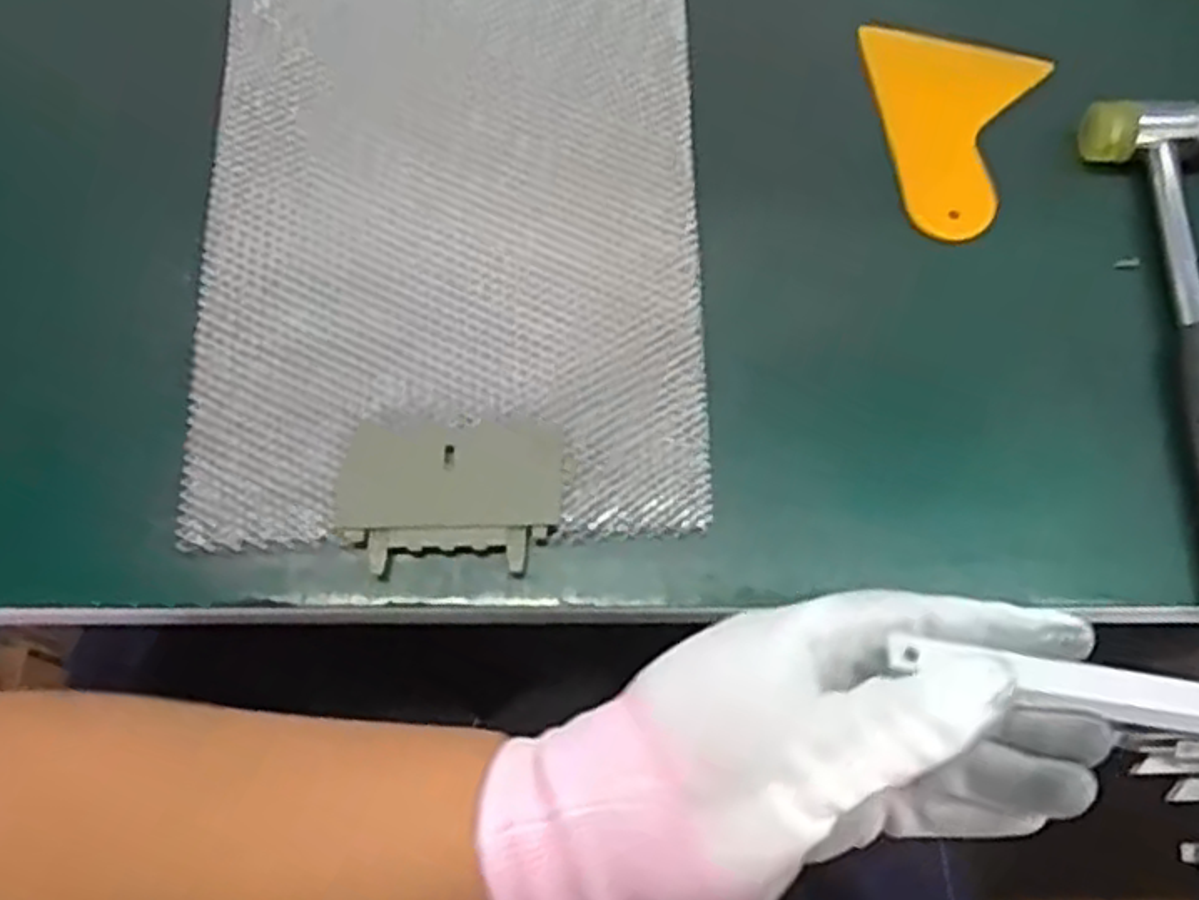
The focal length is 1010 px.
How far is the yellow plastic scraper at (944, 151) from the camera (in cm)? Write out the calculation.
Opposite edges: (952, 39), (952, 243)
True span ≈ 9.0 cm
Span in pixels = 243 − 39 = 204 px
Depth = focal length × true span / span in pixels = 1010 × 9.0 / 204 = 44.6 cm
